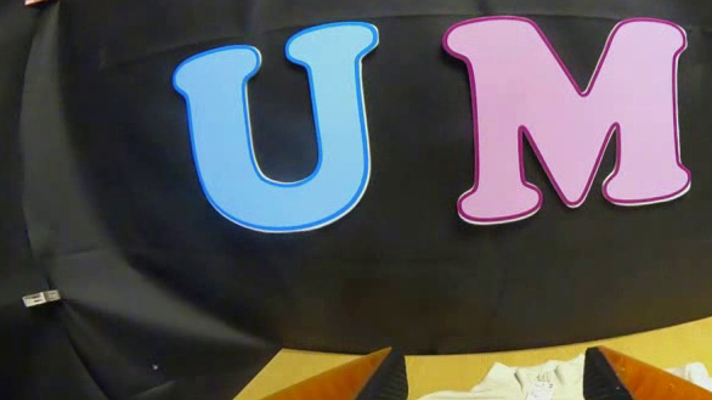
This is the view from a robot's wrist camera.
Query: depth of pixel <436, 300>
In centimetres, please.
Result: 59.8 cm
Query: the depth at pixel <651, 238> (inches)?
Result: 18.0 in
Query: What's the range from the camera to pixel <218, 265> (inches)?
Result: 26.7 in
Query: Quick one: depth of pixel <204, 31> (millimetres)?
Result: 562 mm
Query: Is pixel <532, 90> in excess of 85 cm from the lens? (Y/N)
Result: N
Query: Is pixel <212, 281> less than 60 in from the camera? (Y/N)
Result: Y
